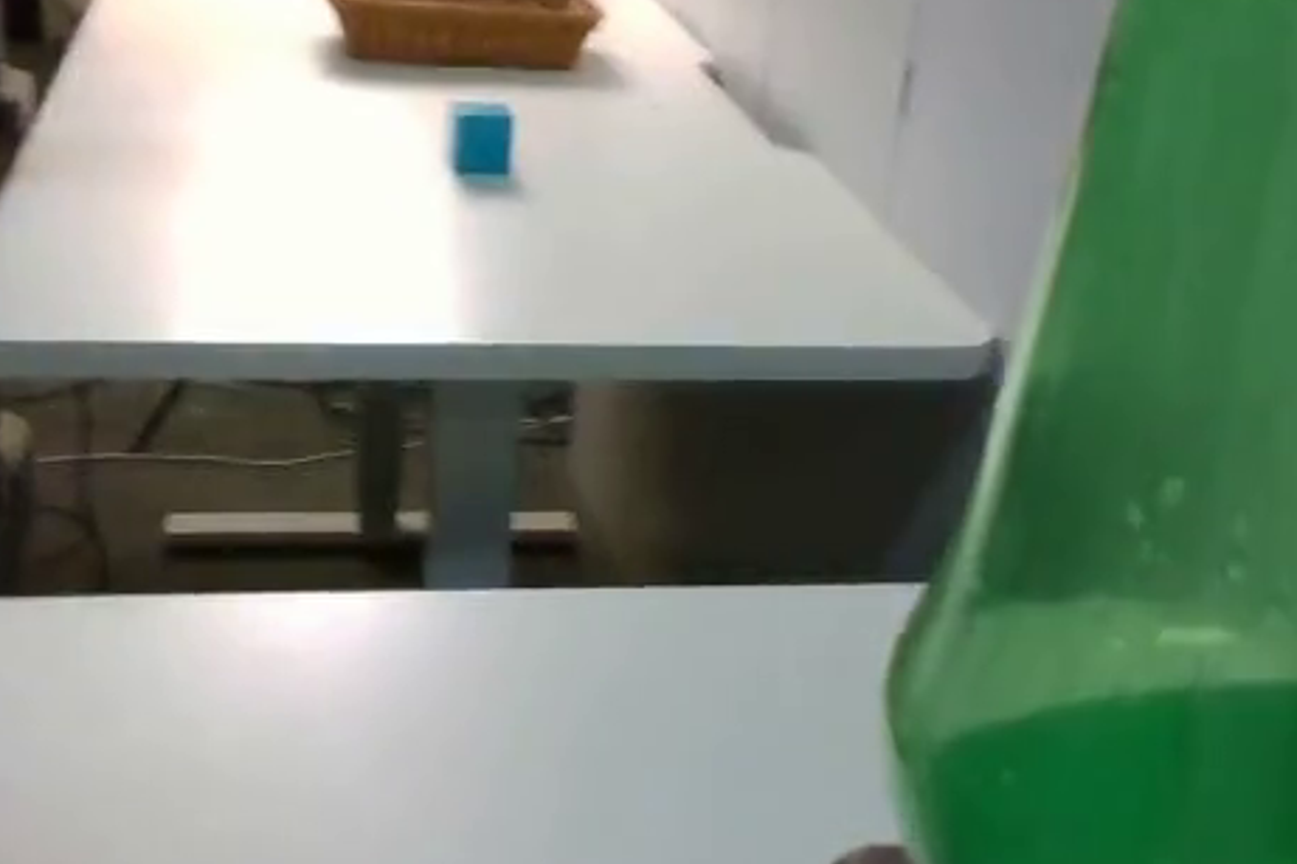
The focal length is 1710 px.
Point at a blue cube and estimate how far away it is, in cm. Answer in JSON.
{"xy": [479, 136], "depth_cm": 152.5}
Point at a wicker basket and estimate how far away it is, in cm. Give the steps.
Pixel: (462, 15)
Edge pixels: (336, 12), (592, 28)
Span in pixels = √((592 - 336)² + (28 - 12)²) = 256 px
Physical span ≈ 28.5 cm
Depth = focal length × physical span / span in pixels = 1710 × 28.5 / 256 = 190.4 cm
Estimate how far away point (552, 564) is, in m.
2.10
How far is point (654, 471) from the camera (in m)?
1.88
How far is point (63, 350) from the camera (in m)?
1.08
